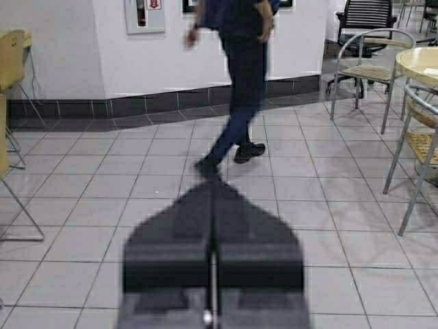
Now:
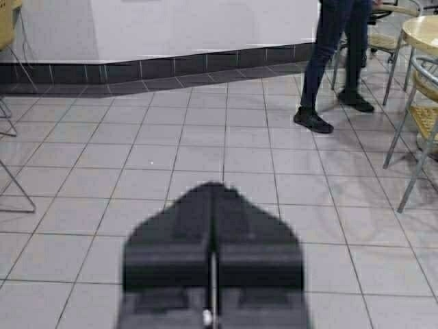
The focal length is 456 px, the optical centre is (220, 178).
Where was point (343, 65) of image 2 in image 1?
[340, 97]
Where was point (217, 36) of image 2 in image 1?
[218, 71]
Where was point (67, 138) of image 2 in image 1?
[74, 169]
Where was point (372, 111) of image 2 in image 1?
[371, 139]
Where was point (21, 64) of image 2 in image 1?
[30, 101]
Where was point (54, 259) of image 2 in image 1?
[62, 285]
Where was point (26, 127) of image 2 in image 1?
[34, 160]
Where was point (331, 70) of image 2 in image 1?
[330, 102]
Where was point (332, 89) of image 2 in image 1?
[331, 119]
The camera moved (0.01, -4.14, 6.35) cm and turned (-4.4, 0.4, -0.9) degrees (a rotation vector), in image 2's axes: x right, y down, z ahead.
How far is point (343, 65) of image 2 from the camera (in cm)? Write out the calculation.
Same point in image 1: (340, 97)
Lens distortion: small
With the camera's turn undone = (340, 97) rotated by (4.4, -0.4, 0.9) degrees = (340, 62)
Parallax in x = 340 - 343 = -3 px, too small to triangulate
Estimated depth ≈ 395.1 cm
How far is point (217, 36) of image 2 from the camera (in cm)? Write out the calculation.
Same point in image 1: (218, 71)
Lens distortion: small
With the camera's turn undone = (218, 71) rotated by (4.4, -0.4, 0.9) degrees = (217, 33)
Parallax in y = 33 - 36 = -3 px, too small to triangulate
Estimated depth ≈ 355.6 cm
